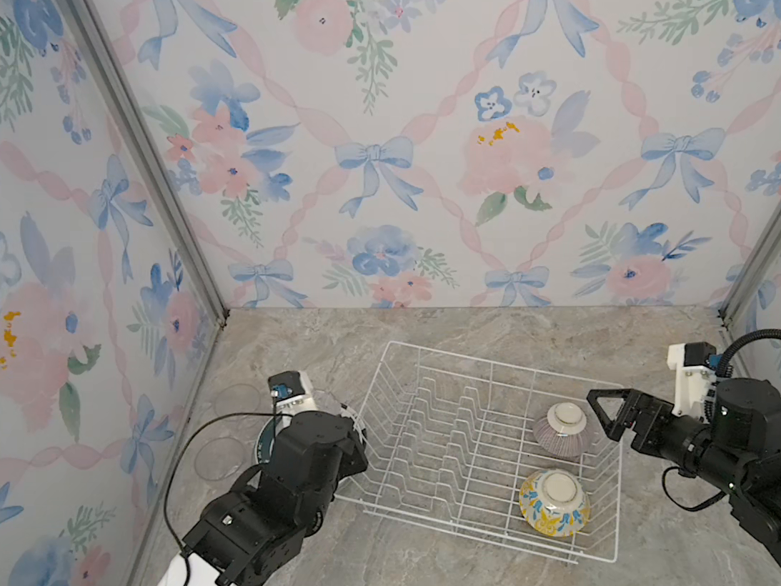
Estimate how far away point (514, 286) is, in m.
1.216
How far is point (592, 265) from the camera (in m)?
1.170
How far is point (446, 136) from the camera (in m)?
0.947
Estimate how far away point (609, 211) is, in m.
1.059
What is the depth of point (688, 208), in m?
1.046
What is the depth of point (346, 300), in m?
1.239
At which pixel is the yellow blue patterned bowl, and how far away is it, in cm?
(554, 502), 85.5 cm
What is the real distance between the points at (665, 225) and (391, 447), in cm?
71.2
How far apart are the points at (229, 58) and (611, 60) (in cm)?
60.5
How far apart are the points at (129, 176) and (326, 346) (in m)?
0.476
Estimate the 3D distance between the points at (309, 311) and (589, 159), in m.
0.677
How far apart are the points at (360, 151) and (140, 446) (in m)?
0.660
